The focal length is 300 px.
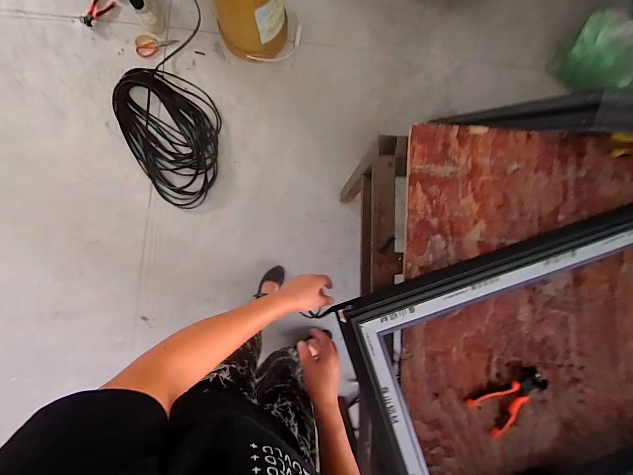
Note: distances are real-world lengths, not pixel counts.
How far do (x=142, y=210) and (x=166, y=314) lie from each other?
0.482 meters

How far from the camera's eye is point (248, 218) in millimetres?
1363

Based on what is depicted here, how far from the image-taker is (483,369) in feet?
2.113

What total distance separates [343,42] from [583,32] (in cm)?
100.7

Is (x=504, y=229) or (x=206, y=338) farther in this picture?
(x=504, y=229)

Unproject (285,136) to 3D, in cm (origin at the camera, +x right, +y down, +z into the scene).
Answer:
(-14.3, -46.9, 137.5)

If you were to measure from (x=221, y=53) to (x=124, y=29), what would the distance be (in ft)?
1.455

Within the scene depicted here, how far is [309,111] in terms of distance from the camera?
4.539ft

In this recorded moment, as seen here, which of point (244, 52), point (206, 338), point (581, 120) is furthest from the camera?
point (244, 52)

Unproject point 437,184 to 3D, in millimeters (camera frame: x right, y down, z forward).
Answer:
(272, -118, 663)

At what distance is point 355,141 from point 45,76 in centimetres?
143.3

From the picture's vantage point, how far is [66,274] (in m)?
1.327

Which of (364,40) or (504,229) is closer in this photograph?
(504,229)

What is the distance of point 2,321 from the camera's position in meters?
1.361

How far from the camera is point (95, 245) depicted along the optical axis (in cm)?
133.6

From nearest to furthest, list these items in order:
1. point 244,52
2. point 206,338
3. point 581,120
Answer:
point 206,338
point 581,120
point 244,52

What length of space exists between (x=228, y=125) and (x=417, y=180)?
101.7 cm

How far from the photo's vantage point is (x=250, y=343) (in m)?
0.741

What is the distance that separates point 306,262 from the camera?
1316 millimetres

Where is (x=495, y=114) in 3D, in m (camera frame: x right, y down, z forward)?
(0.499, -0.343, 0.829)

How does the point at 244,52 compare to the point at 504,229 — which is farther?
the point at 244,52

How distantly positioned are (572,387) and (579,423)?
7.6 cm

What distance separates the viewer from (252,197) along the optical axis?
53.72 inches
